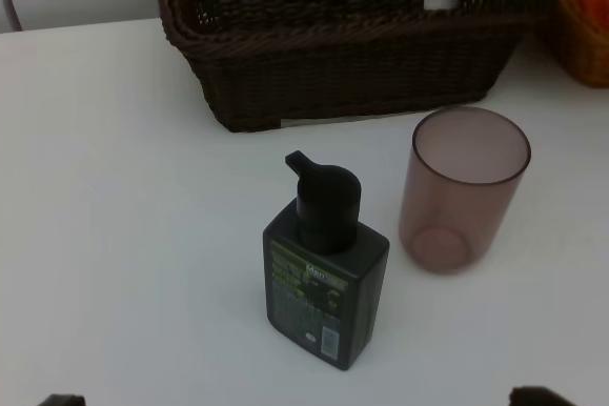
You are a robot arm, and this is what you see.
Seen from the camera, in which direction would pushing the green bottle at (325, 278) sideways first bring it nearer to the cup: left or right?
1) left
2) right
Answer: 2
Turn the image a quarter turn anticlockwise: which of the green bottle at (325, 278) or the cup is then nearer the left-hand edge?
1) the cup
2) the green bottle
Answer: 1
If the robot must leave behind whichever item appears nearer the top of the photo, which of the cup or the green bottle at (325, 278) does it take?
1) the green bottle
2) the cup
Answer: 1
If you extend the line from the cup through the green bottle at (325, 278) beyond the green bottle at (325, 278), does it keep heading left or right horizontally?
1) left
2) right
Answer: 1
